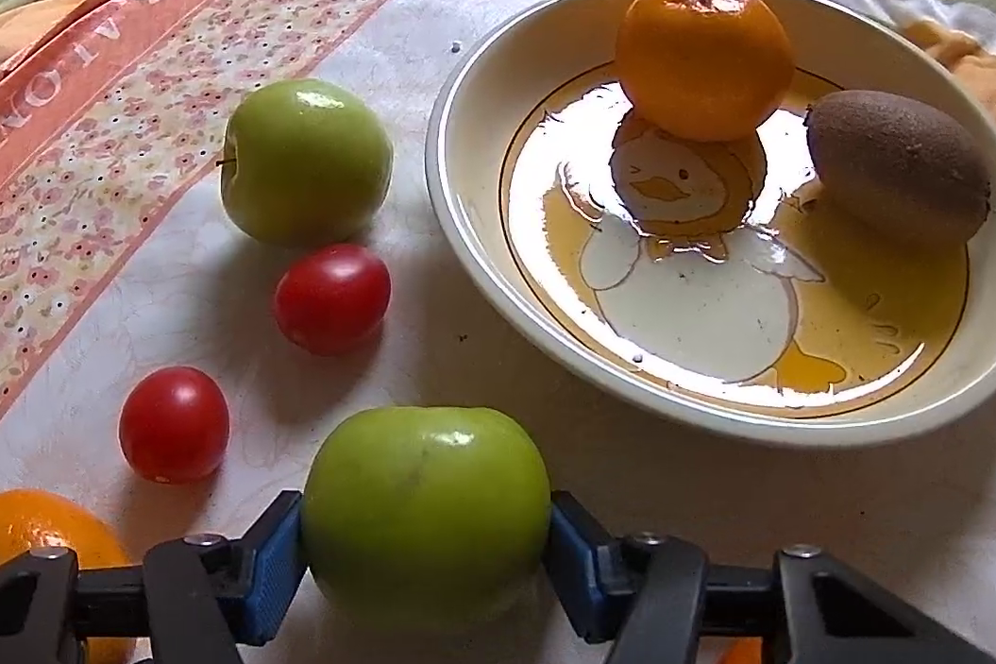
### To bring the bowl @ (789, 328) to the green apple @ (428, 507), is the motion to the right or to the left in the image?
left

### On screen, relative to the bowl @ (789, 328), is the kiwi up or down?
up

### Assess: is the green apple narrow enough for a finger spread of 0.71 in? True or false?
False.

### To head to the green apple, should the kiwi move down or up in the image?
down

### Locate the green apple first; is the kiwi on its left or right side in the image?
right

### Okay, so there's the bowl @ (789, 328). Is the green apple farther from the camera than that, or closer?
closer

